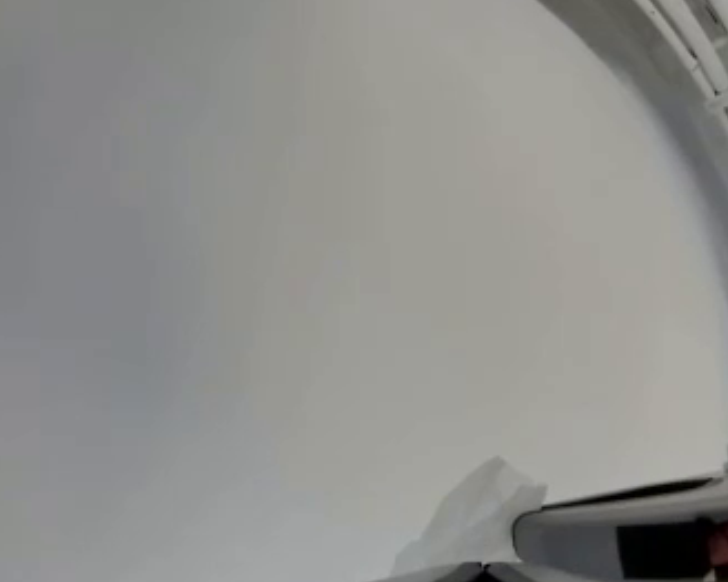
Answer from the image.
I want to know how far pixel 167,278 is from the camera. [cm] 33.4 centimetres
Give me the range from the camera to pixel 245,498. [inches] 11.3 inches
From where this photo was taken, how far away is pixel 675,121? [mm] 1171 millimetres
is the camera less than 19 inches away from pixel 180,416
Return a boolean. true
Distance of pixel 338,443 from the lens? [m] 0.327 metres
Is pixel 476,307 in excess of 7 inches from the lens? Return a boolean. true
